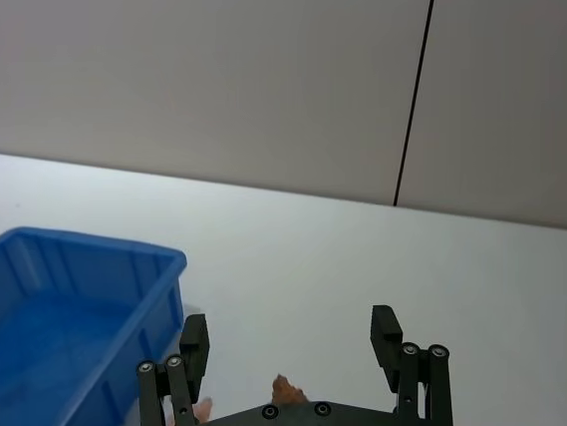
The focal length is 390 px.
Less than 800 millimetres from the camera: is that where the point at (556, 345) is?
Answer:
yes
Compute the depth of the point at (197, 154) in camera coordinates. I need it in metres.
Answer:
0.604
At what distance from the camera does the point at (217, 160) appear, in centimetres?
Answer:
60.0
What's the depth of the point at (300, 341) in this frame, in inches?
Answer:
13.7
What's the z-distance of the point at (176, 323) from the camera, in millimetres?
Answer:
352
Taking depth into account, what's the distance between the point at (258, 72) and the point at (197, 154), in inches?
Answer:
6.4
